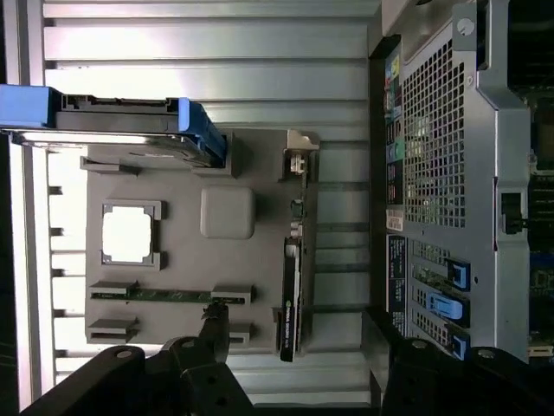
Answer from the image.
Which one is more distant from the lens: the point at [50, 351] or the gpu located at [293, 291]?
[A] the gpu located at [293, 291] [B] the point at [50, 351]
B

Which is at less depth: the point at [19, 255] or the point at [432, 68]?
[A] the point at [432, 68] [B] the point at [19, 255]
A

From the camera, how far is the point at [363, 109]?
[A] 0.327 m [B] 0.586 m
A

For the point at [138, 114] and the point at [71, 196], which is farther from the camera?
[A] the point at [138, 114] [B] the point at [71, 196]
B

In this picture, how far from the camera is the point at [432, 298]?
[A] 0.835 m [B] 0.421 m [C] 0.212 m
C

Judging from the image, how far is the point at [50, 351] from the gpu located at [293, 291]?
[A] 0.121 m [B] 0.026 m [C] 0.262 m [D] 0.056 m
C

